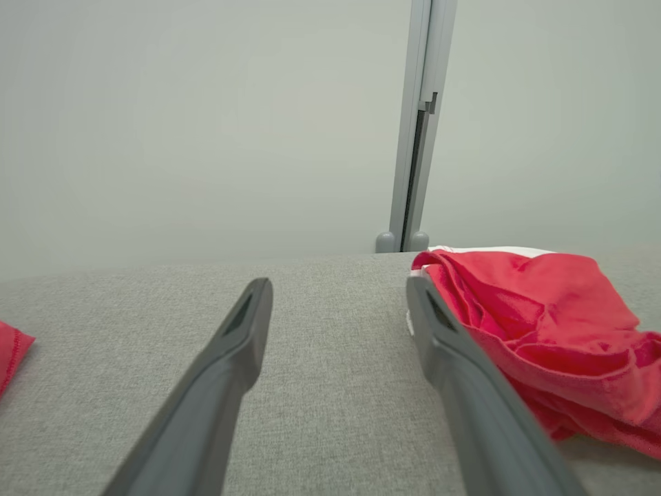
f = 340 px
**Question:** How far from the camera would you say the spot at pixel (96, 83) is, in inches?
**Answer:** 20.9 inches.

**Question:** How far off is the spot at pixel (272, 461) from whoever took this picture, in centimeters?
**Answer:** 16.3 centimeters.

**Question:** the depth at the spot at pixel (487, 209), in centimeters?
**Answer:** 69.2 centimeters.

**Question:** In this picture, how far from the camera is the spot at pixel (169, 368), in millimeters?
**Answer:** 220 millimeters.

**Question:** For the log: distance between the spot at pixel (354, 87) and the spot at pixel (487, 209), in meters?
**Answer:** 0.361 meters.

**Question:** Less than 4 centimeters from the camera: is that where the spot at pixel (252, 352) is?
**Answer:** No.

